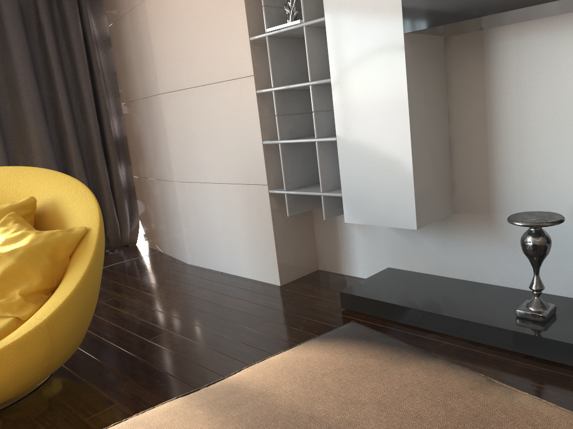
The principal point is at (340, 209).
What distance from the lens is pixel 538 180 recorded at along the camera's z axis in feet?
7.99

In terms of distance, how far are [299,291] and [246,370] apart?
5.74ft

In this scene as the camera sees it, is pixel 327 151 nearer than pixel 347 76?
No

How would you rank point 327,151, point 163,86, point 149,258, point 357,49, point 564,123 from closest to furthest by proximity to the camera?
point 564,123, point 357,49, point 327,151, point 163,86, point 149,258

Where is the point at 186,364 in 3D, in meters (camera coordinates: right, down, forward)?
(-0.74, 0.75, 2.38)

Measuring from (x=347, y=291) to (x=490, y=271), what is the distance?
804 mm

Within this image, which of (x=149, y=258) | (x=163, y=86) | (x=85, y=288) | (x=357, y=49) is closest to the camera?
(x=85, y=288)

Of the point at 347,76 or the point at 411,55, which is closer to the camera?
the point at 411,55

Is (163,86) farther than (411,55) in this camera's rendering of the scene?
Yes

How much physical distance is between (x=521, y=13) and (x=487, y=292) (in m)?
1.38

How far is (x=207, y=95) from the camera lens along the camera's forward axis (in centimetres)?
344

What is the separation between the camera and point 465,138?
8.68 feet

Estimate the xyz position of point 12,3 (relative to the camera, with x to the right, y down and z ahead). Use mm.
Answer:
(-2567, -1613, 3847)

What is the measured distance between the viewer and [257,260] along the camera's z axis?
3467 mm

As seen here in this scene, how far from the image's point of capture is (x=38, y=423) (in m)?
2.00

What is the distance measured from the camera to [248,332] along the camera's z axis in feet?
8.75

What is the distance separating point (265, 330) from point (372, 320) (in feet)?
1.91

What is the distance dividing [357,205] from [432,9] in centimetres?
107

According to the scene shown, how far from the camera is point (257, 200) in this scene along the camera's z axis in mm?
3322

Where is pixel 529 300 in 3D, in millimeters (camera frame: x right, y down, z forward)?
(879, 425, 2291)

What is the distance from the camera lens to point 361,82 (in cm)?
255

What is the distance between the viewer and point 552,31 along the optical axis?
2254 millimetres

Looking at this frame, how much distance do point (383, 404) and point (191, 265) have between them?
320 centimetres
